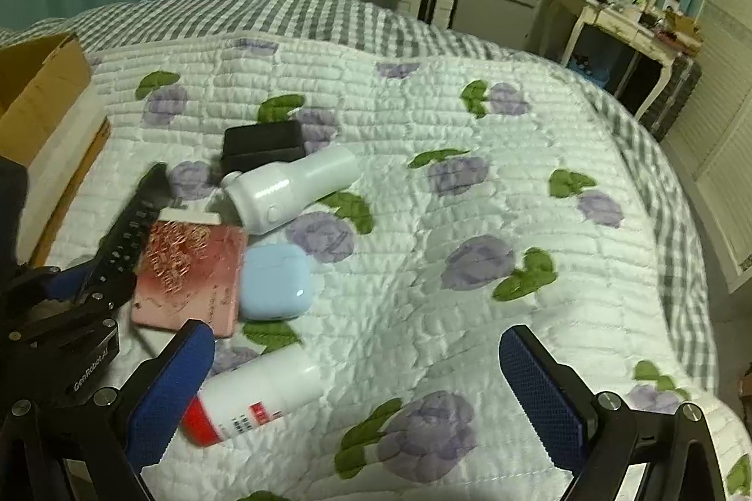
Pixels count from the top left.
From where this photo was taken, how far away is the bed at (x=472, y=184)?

9.7 inches

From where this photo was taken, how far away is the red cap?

5.5 inches

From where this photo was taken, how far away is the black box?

9.8 inches

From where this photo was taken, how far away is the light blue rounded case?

8.0 inches

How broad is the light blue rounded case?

1.8 inches

